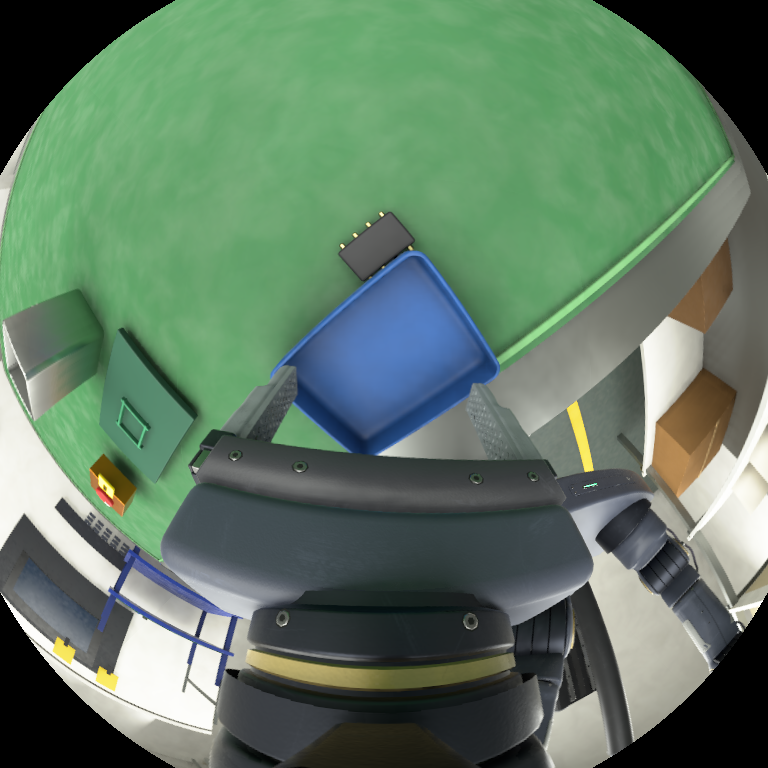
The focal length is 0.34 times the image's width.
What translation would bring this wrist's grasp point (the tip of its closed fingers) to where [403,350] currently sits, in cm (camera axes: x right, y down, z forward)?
(1.5, -2.9, 3.8)

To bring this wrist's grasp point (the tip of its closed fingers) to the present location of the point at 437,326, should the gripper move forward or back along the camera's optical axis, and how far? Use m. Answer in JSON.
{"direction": "forward", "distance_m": 0.029}

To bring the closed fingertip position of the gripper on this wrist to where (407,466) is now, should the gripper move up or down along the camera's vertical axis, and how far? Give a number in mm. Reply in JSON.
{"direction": "down", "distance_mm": 21}

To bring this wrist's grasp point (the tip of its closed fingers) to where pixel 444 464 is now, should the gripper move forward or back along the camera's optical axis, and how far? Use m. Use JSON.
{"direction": "back", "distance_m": 0.089}

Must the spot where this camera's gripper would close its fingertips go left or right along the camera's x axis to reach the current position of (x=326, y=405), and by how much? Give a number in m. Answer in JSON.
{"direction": "left", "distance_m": 0.050}

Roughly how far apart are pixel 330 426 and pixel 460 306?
0.14 metres

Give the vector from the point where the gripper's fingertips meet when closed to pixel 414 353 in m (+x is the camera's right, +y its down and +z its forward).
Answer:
(0.024, -0.026, 0.039)

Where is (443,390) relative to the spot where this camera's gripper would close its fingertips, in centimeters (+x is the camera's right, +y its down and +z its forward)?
(4.9, 0.3, 5.1)

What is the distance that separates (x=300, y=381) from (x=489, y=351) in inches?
5.89

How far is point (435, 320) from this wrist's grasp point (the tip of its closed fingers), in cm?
6.9

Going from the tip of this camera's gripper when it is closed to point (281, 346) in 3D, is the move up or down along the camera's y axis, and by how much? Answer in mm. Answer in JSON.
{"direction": "up", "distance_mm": 34}

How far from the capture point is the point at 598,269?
0.17 m

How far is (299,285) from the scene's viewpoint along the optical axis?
18.2 cm

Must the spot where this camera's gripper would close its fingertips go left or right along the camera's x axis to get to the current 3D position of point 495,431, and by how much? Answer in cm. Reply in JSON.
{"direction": "right", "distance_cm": 5.5}

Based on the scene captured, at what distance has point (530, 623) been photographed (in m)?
0.21

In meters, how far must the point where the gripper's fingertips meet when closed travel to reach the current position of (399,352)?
0.05

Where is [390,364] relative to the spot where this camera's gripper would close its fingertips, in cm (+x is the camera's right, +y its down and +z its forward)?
(0.5, -1.8, 4.3)

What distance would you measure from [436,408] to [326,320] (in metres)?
0.11

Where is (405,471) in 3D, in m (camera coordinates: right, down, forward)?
(0.006, 0.025, 0.071)

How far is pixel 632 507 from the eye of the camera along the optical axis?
1.109 ft
